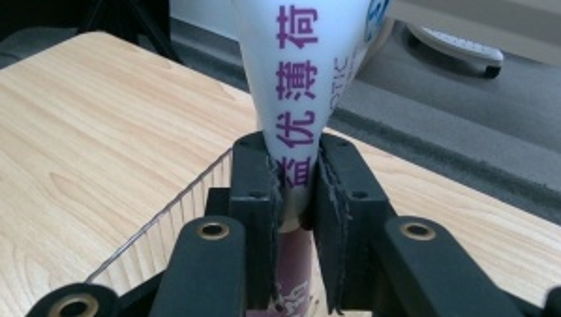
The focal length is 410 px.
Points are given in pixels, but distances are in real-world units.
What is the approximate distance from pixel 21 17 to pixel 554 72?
2.08 meters

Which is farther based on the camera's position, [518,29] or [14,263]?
[518,29]

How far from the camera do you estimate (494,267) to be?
28.9 centimetres

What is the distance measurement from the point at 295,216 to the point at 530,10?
120.4cm

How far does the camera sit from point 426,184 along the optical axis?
339 millimetres

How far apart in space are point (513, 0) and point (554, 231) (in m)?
0.95

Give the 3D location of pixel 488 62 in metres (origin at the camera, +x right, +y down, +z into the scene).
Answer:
(0.802, -0.372, 1.609)

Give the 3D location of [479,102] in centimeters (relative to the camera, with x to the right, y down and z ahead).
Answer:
(72.1, -20.7, 152.1)

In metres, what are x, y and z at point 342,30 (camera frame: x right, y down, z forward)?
(0.012, -0.024, 0.077)

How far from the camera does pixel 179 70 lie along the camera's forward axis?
1.389 feet

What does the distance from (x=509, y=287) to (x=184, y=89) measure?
312mm

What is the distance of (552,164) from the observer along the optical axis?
1.32m

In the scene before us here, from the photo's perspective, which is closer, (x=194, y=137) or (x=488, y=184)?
(x=194, y=137)

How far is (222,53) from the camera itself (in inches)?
61.17

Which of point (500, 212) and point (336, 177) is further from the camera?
point (500, 212)

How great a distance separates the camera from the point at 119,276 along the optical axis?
0.472 feet

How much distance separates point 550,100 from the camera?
158.8 cm

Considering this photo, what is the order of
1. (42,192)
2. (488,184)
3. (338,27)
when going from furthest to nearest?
(488,184), (42,192), (338,27)

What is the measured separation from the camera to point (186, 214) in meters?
0.16

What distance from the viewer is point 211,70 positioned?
1497 mm

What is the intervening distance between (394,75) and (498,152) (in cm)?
47.2

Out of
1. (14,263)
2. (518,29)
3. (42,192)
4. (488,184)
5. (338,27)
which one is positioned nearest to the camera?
(338,27)
